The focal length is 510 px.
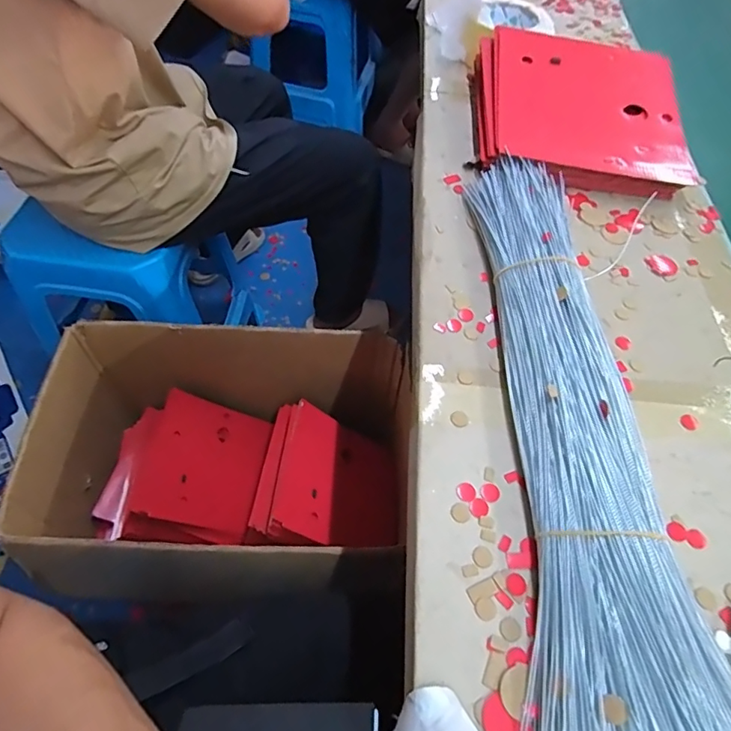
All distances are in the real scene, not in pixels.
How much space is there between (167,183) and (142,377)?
13.62 inches

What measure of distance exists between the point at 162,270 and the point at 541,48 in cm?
66.1

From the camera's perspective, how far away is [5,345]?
4.211 feet

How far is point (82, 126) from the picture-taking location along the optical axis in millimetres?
658

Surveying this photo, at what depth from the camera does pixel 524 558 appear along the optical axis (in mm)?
354

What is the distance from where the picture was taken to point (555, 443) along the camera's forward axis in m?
0.37

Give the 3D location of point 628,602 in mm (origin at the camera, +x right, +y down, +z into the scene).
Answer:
(160, 144, 310)

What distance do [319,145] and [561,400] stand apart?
2.234ft

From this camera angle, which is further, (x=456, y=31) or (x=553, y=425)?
(x=456, y=31)

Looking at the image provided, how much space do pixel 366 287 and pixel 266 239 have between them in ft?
1.56

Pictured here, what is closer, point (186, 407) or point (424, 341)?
point (424, 341)

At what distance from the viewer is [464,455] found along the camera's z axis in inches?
15.46

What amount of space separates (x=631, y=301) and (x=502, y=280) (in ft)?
0.45

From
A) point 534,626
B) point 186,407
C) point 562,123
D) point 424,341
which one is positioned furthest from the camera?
point 186,407

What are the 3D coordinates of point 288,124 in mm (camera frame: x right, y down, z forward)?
(-134, -422, 892)

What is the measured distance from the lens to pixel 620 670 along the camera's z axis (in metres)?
0.29

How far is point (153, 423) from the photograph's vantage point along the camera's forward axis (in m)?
0.92

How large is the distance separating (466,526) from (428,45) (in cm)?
69.2

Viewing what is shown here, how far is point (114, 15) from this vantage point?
19.60 inches

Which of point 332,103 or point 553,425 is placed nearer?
point 553,425

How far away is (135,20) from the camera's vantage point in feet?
1.64

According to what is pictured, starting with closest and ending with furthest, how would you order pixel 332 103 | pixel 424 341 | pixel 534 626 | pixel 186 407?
pixel 534 626, pixel 424 341, pixel 186 407, pixel 332 103

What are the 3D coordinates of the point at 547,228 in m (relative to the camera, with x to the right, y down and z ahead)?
(0.174, -0.131, 0.487)
